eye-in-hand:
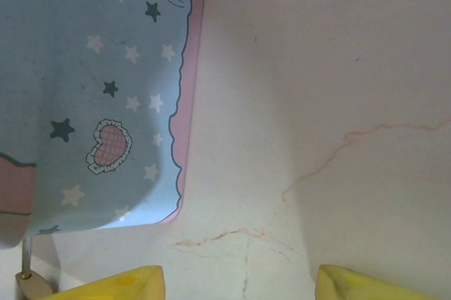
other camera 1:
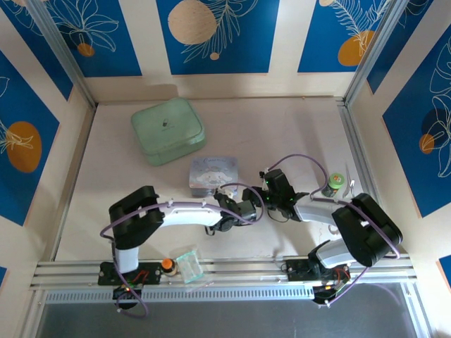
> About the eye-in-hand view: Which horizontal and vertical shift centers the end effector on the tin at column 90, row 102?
4.2 cm left, 5.2 cm up
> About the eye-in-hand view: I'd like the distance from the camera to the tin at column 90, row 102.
8.4 cm
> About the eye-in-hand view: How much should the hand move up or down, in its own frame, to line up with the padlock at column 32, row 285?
6.4 cm down
